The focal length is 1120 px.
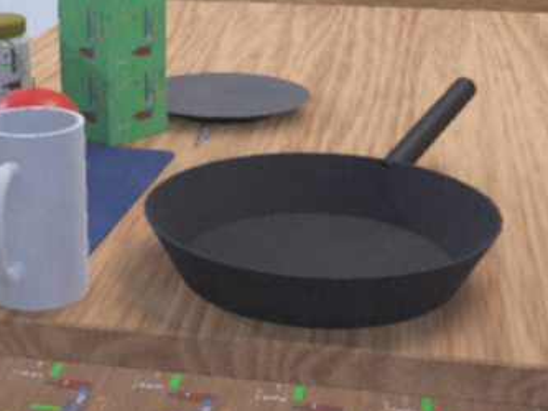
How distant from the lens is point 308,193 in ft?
2.839

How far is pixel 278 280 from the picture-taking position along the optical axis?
0.657 metres

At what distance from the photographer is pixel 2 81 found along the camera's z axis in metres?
1.014

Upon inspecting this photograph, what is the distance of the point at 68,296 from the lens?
700mm

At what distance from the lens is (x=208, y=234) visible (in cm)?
81.6

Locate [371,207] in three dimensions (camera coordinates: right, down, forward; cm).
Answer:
(7.3, 0.2, 85.5)

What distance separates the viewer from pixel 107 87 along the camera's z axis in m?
0.995

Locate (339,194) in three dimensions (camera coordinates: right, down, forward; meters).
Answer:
(0.050, -0.008, 0.864)

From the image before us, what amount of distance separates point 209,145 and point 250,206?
19.4 cm

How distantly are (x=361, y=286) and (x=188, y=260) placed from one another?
110mm

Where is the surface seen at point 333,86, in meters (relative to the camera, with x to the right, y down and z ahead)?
(0.066, -0.133, 1.250)

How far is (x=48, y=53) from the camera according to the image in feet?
4.517

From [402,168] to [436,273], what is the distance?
0.628 feet

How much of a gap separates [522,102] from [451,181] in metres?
0.412

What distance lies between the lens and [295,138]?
105.9cm

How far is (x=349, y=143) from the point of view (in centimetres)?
104.9
